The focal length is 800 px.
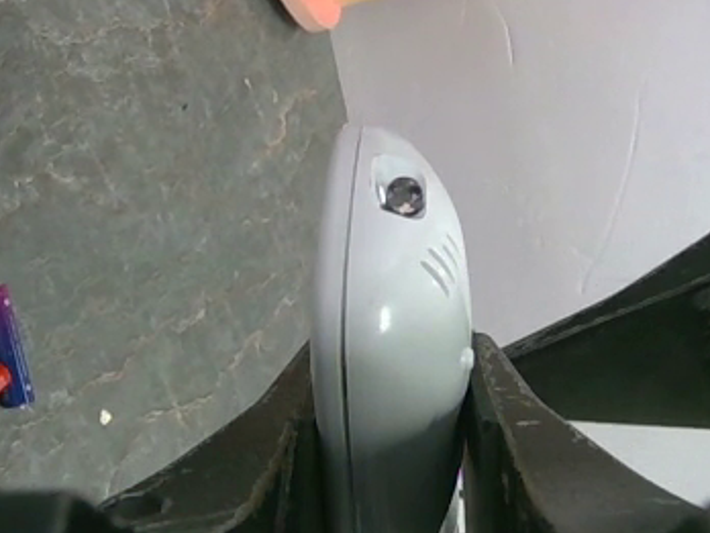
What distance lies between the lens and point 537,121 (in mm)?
765

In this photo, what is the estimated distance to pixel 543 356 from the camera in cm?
17.7

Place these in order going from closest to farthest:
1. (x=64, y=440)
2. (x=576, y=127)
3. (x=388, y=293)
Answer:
(x=388, y=293), (x=64, y=440), (x=576, y=127)

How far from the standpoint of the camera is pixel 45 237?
32.8cm

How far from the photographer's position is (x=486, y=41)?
30.23 inches

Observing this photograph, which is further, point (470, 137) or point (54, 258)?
point (470, 137)

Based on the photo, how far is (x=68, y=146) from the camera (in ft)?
1.157

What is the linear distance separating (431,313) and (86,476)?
26.7 cm

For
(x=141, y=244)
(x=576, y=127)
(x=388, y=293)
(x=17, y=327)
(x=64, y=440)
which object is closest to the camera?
(x=388, y=293)

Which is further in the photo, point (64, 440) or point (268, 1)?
point (268, 1)

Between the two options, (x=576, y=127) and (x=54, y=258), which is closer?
(x=54, y=258)

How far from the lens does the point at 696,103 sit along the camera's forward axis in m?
0.726

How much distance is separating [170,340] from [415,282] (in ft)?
1.057

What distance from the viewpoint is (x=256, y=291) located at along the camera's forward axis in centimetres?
50.5

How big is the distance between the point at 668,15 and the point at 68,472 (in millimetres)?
652

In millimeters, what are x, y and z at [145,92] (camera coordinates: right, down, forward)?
(-108, -91, 424)

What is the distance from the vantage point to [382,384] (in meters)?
0.094

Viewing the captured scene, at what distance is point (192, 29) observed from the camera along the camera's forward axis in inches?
19.38

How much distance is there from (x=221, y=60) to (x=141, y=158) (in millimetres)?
142

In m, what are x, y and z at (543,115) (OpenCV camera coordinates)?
(0.183, -0.147, 0.763)

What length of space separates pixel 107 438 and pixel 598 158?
0.563 m

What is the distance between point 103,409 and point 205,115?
208mm

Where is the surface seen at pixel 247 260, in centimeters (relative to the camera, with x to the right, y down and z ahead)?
(-6.6, -0.4, 50.4)
